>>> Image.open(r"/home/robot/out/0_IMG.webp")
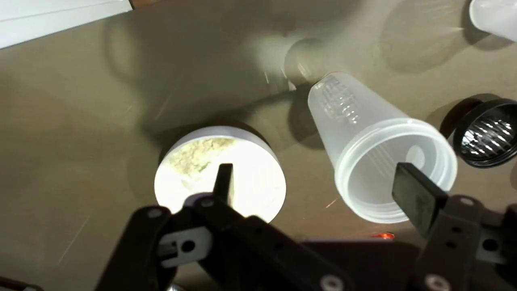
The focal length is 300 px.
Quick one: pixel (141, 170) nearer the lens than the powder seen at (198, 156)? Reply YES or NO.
NO
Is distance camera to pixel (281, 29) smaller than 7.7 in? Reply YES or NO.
NO
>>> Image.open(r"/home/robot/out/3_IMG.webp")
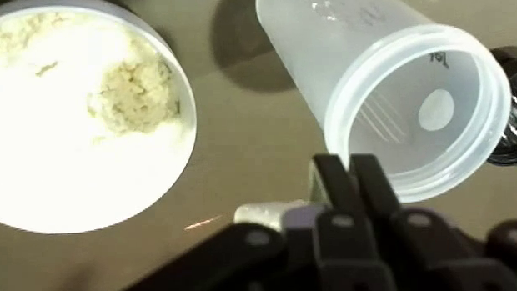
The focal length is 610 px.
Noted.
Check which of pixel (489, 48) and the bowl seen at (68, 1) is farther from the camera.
Pixel (489, 48)
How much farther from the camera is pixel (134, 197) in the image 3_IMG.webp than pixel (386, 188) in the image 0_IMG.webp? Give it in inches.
5.3 in
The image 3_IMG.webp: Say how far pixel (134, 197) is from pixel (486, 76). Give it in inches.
9.3 in
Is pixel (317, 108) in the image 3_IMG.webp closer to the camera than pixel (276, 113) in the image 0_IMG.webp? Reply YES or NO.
YES
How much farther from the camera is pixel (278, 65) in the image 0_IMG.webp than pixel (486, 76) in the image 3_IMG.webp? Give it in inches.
2.4 in
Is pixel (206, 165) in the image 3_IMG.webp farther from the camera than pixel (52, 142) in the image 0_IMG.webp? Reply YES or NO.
YES
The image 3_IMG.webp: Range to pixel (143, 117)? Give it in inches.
15.4 in
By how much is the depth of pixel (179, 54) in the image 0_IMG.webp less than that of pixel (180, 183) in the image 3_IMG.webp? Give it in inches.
6.0 in
